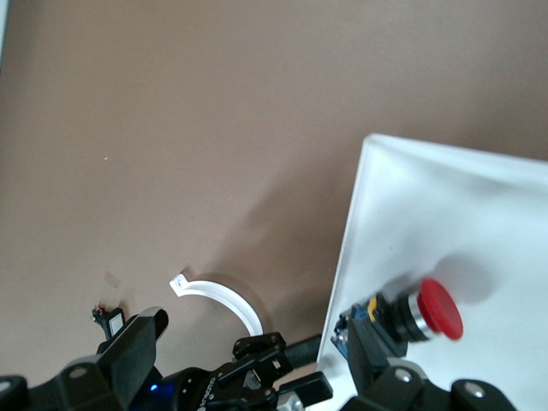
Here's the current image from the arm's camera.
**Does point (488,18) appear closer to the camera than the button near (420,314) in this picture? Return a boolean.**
false

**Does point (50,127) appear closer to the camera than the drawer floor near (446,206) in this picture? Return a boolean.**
false

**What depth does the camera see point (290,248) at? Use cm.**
It's about 42.0 centimetres away.

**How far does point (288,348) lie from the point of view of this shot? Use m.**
I'd estimate 0.312 metres.

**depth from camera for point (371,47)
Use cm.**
It's roughly 30.7 centimetres from the lens.

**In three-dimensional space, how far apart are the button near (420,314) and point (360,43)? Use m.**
roughly 0.245 metres

